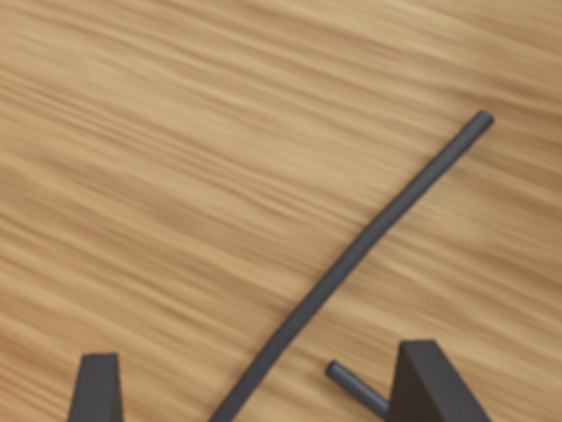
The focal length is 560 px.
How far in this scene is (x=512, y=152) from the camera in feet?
0.498

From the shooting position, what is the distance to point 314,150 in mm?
148

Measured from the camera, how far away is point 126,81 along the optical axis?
14.5 centimetres

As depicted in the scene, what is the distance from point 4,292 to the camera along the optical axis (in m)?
0.138

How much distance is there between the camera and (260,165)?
0.146 m

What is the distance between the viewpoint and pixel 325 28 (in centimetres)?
15.1
